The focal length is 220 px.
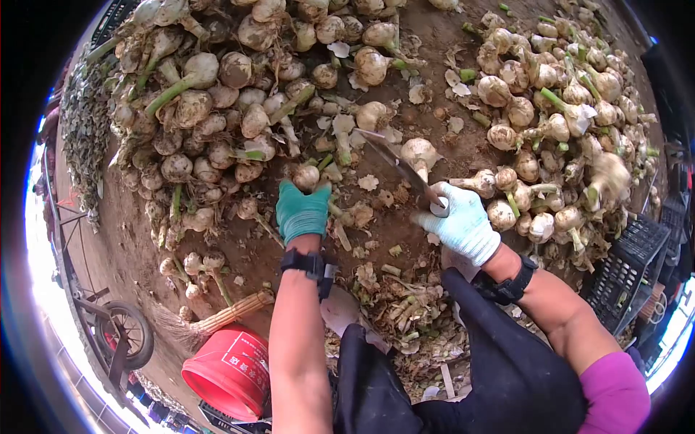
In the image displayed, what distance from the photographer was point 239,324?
53.7 cm

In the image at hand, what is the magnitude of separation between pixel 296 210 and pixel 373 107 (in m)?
0.188

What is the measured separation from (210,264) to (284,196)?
11.98 inches

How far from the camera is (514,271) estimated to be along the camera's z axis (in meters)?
0.222

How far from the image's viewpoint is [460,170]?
37.3cm

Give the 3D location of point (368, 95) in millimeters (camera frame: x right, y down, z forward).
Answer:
(2, -214, 330)

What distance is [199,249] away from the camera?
46.3 centimetres

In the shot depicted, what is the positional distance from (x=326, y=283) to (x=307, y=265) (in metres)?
0.067

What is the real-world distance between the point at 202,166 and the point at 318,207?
228mm

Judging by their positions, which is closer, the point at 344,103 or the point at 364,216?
the point at 344,103

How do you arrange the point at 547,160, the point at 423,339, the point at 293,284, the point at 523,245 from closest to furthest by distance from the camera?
the point at 293,284 → the point at 547,160 → the point at 523,245 → the point at 423,339

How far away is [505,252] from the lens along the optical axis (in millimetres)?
233

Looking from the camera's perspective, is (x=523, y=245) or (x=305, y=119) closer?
(x=305, y=119)

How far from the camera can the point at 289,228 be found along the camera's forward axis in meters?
0.301

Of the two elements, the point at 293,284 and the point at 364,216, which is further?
the point at 364,216

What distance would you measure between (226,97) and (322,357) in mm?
382

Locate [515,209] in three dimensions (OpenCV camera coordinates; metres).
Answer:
(0.259, -0.026, 0.331)

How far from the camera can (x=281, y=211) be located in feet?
1.005

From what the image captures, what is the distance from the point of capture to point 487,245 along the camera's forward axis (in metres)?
0.233

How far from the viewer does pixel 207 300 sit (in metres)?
0.520

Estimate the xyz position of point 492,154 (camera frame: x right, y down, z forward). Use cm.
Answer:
(23.2, -12.9, 35.6)

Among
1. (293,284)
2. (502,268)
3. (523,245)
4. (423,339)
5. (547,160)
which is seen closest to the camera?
(502,268)

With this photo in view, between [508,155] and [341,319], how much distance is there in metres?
0.468
